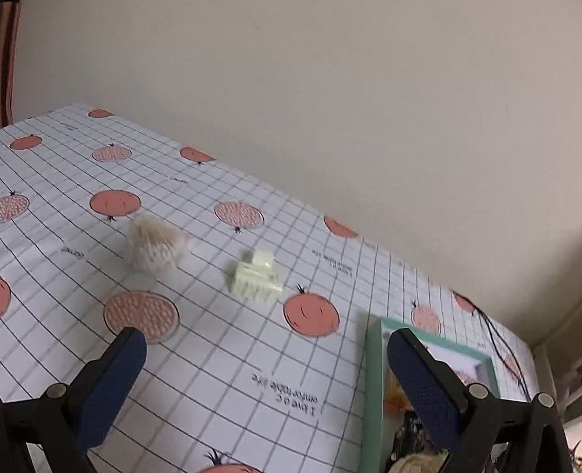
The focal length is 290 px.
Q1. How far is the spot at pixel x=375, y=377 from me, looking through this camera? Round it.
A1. 26 centimeters

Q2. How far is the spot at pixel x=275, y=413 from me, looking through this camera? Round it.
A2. 21 centimeters

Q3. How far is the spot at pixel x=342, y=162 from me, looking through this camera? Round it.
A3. 49 centimeters

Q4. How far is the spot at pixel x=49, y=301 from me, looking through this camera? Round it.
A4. 19 centimeters

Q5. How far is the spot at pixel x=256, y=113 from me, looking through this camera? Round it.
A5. 49 centimeters

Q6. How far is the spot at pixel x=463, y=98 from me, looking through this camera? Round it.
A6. 38 centimeters

